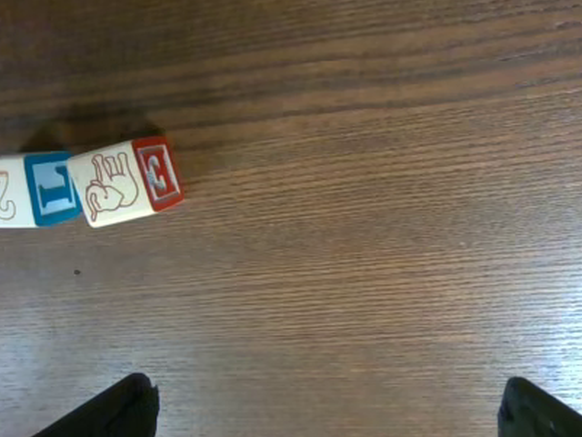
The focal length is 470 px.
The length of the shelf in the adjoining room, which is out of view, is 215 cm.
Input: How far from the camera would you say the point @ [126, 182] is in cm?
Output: 19.1
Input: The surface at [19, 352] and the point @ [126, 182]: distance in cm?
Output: 14.1
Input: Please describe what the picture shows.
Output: The picture shows two decorated toy blocks side by side on a dark brown wood-grain surface, with two black gripper fingers visible at the lower corners.
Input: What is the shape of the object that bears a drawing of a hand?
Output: The object is shaped like a cube.
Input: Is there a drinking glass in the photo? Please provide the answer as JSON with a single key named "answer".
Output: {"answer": "no"}
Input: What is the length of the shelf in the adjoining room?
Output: The length of the shelf in the adjoining room is 215 cm.
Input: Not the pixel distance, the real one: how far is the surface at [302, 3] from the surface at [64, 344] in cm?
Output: 20.9
